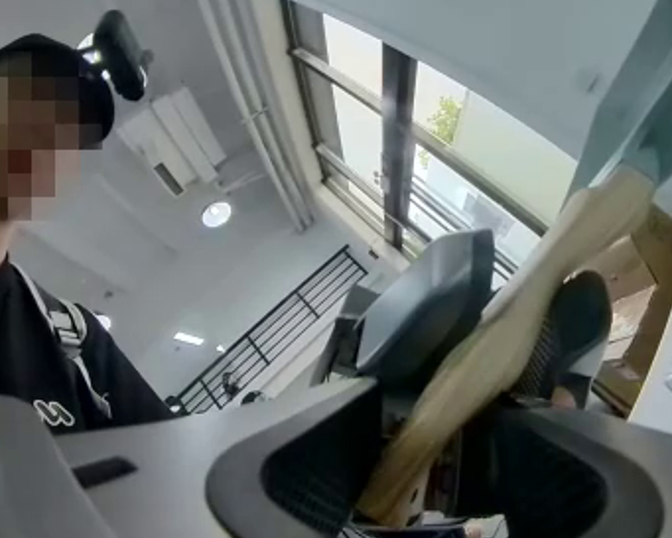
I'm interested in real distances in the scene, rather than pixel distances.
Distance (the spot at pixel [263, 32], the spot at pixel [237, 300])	4.7 metres
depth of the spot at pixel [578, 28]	0.6 metres
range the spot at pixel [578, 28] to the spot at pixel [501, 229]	1.9 metres
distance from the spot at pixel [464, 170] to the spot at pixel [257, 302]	4.9 metres
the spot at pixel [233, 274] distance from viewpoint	6.4 metres
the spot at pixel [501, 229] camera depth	2.3 metres
